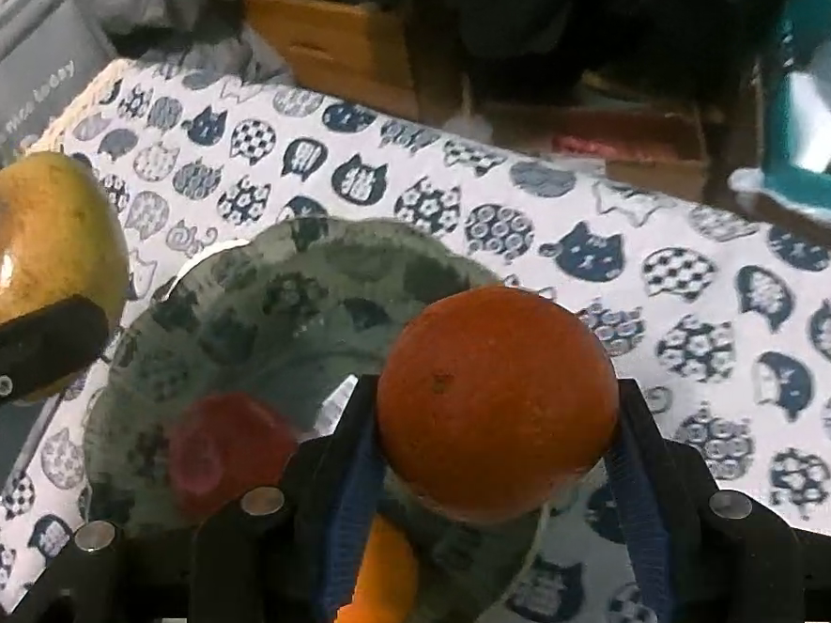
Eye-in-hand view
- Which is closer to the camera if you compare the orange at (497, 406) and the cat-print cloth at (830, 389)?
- the orange
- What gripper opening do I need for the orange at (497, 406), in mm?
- about 44 millimetres
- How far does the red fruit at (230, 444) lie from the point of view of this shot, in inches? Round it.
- about 9 inches
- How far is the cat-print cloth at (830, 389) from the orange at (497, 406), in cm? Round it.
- about 26 centimetres
